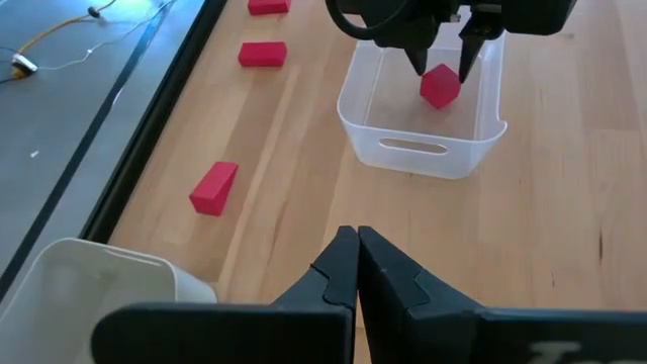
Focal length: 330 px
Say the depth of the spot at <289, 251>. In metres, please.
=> 0.320
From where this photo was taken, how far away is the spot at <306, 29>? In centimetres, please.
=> 45.9
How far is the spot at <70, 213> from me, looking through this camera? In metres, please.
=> 1.447
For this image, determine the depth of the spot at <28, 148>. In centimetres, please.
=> 170.3
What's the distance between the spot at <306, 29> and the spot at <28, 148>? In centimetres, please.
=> 197.9
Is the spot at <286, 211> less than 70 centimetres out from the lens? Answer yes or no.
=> Yes.
